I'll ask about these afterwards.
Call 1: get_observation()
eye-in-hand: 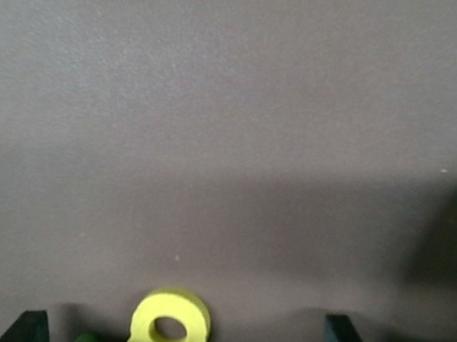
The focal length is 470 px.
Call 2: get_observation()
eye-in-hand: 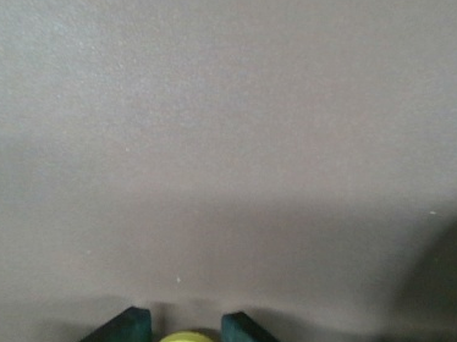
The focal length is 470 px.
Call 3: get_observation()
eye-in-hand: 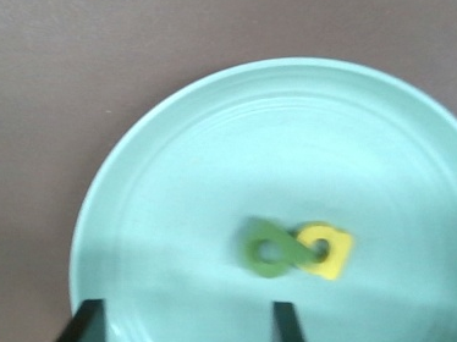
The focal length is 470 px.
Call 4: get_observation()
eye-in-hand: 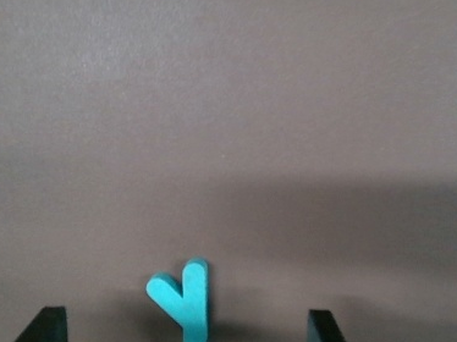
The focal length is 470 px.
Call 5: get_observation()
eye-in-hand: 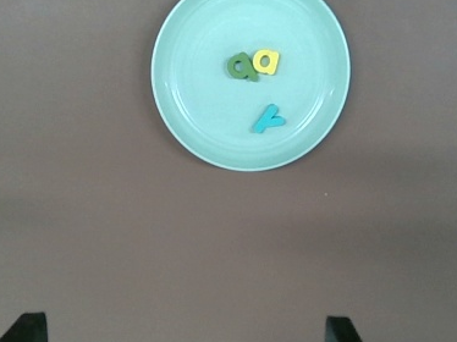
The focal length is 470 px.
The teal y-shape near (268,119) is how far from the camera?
approximately 0.493 meters

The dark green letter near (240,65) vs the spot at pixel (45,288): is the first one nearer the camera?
yes

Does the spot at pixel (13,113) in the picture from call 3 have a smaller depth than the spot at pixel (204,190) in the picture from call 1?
no

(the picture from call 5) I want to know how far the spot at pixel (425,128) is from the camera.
approximately 0.508 meters

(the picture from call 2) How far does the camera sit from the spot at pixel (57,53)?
approximately 0.159 meters

